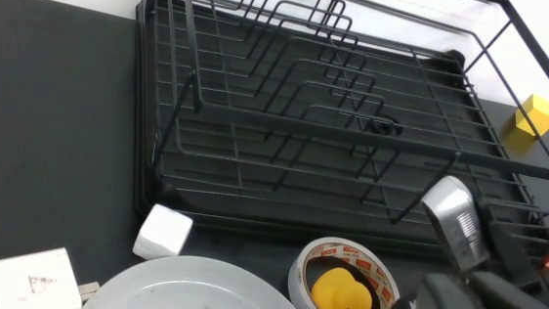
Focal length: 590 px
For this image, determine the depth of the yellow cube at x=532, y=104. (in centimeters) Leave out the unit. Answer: 79.9
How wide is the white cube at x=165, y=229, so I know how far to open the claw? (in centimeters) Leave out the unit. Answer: 3.5
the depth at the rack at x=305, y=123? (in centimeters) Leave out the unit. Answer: 42.4
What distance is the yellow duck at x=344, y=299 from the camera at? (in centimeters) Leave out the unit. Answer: 46.9
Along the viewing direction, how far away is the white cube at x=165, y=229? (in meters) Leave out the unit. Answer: 0.447
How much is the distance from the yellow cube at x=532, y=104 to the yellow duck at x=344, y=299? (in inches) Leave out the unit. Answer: 19.4
